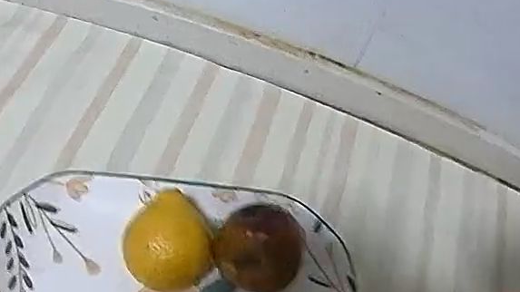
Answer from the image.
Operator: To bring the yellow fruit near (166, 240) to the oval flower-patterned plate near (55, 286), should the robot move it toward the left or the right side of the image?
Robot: Left
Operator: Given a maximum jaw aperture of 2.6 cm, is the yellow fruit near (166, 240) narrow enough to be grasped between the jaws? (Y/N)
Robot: N
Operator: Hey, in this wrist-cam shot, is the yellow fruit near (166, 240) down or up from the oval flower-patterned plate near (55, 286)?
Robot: Up
